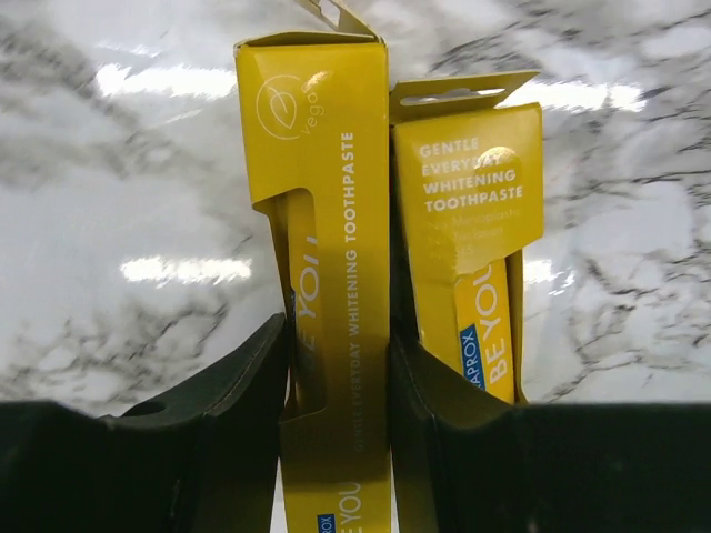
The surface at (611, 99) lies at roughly 13.6 centimetres from the camera.
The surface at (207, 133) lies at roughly 13.1 centimetres from the camera.
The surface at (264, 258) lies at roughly 14.5 centimetres from the camera.
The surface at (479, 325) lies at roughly 12.9 centimetres from the camera.
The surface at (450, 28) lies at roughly 12.7 centimetres from the camera.
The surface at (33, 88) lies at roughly 12.4 centimetres from the camera.
